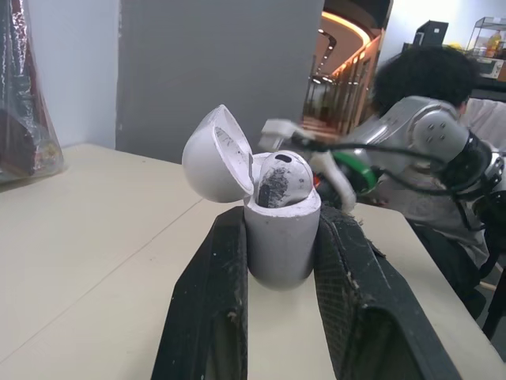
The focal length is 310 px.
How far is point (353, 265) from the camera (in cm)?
6.4
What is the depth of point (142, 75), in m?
0.807
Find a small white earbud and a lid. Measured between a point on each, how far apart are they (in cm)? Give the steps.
Small white earbud: at (285, 184), depth ≈ 7.7 cm
Lid: at (217, 153), depth ≈ 7.2 cm
Offset in the image plane ≈ 1.8 cm
Depth offset = 7.7 - 7.2 = 0.5 cm
Distance = √(offset in the image plane² + depth offset²) = √(1.8² + 0.5²) = 1.9 cm
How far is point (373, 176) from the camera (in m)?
0.283
